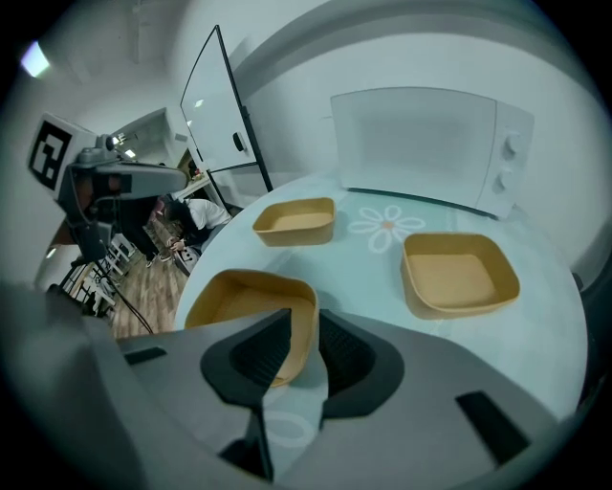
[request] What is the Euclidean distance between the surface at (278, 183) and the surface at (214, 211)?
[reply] 29.3 inches.
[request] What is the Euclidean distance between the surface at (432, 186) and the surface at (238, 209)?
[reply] 102.7 inches.
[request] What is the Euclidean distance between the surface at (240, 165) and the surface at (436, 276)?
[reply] 44.8 inches.
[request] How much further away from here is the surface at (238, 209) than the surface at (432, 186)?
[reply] 83.3 inches.
